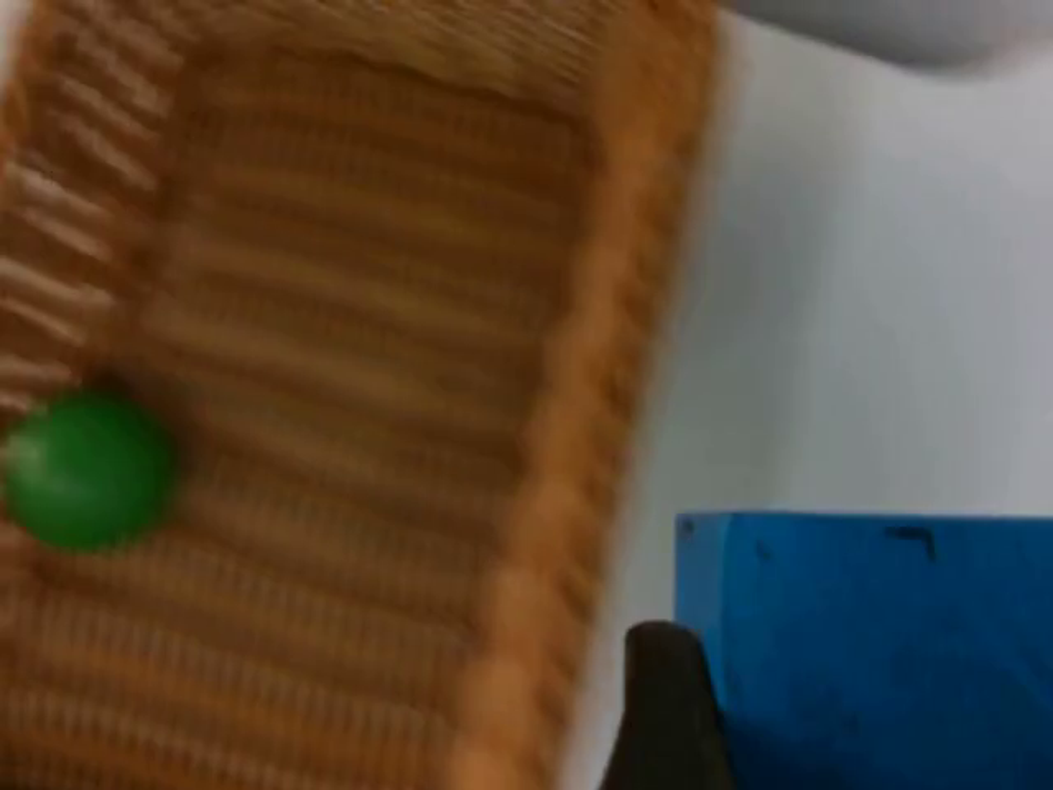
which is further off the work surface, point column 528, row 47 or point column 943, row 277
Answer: point column 528, row 47
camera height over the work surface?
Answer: 12.1 inches
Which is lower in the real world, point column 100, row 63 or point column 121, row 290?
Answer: point column 121, row 290
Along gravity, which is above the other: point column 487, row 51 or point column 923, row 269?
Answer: point column 487, row 51
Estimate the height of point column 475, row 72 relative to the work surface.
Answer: 0.7 inches
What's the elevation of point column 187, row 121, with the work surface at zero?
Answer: 1.0 inches
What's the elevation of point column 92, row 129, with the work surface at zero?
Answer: 1.9 inches
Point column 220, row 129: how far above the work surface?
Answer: 0.6 inches
